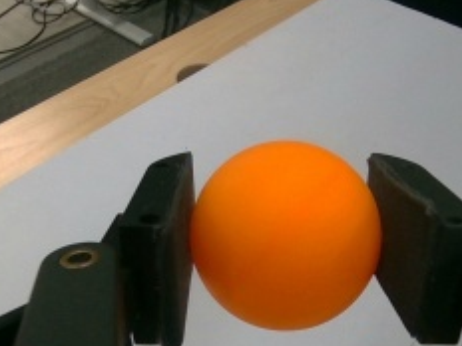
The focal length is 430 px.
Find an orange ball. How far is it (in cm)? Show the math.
Pixel: (285, 229)
Endpoints: (192, 235), (379, 235)
Size in pixels = 379 - 192 = 187 px
Physical size ~ 4.3 cm
Depth = focal length * physical size / size in pixels = 430 * 4.3 / 187 = 9.9 cm
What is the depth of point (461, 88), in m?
0.423
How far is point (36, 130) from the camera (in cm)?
41.3
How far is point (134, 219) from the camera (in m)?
0.082
